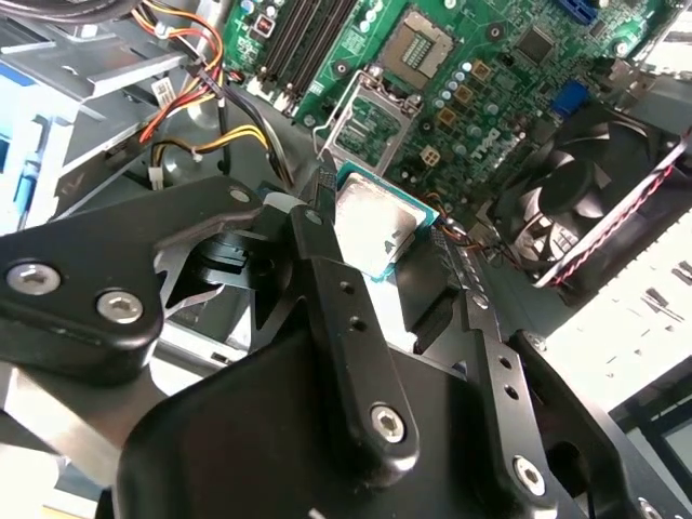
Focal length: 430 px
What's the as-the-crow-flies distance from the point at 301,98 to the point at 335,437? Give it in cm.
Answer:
28.1 cm
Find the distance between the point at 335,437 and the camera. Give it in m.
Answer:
0.065 m
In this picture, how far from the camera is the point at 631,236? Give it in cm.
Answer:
20.4 cm
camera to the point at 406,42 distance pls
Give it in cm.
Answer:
28.8 cm
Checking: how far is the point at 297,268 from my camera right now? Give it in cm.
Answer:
9.7 cm
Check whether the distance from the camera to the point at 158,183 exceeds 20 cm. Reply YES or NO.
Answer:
YES
